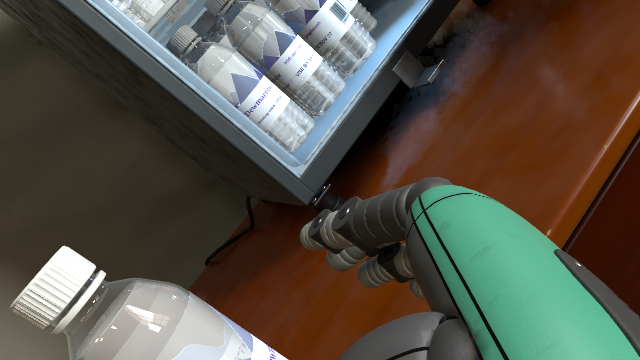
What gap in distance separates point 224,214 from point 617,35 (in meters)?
0.644

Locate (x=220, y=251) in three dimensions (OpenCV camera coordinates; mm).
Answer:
(-155, 112, 758)

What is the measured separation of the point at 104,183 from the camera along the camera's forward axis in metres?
0.763

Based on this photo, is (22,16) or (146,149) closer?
(22,16)

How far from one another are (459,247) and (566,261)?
22 mm

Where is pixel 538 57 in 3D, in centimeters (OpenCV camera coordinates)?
(16.5, -9.2, 36.5)

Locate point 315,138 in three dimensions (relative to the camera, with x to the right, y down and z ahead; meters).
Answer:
(-0.005, -0.042, 0.492)

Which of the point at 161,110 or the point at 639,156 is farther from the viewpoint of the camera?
the point at 161,110

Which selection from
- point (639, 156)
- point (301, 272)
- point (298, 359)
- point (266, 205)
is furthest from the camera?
point (266, 205)

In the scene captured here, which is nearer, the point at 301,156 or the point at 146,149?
the point at 301,156

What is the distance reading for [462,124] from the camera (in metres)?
0.391

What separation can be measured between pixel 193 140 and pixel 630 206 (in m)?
0.430

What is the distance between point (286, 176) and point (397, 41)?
17.9cm

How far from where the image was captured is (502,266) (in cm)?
9.7

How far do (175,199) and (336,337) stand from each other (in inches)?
21.21

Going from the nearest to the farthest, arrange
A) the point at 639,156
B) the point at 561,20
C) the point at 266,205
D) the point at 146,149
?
the point at 639,156 → the point at 561,20 → the point at 266,205 → the point at 146,149

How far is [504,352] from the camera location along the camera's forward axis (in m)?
0.082

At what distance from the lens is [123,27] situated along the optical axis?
15.58 inches

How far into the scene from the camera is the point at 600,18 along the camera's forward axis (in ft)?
1.092

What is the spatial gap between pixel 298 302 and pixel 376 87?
0.716 ft

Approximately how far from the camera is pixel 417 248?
12.0 cm

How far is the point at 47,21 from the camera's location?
489 millimetres

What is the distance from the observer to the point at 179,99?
16.20 inches
